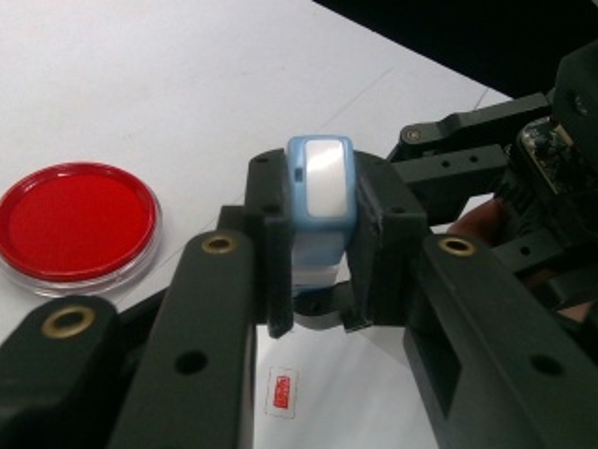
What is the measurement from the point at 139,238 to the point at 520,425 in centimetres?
18.8

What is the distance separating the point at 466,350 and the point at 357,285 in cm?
3.7

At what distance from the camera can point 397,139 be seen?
340 mm

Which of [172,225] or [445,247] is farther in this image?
[172,225]

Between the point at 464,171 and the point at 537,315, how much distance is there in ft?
0.300

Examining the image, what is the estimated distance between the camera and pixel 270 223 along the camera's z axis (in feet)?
0.272

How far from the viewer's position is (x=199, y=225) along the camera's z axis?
0.233 meters

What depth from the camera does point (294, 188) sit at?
0.331 ft

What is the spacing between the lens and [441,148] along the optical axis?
0.501ft

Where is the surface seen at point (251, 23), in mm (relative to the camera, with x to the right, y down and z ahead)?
(-49, -206, 413)

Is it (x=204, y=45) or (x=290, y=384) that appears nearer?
(x=290, y=384)

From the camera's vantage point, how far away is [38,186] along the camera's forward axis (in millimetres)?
206

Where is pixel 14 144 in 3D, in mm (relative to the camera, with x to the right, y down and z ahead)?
(-171, -48, 237)

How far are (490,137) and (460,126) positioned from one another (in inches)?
0.53

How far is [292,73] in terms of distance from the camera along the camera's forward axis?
36.8 centimetres

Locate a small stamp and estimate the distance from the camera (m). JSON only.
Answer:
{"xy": [320, 201], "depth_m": 0.099}

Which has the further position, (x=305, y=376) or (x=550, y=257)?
(x=305, y=376)

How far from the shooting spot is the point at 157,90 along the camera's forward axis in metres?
0.304
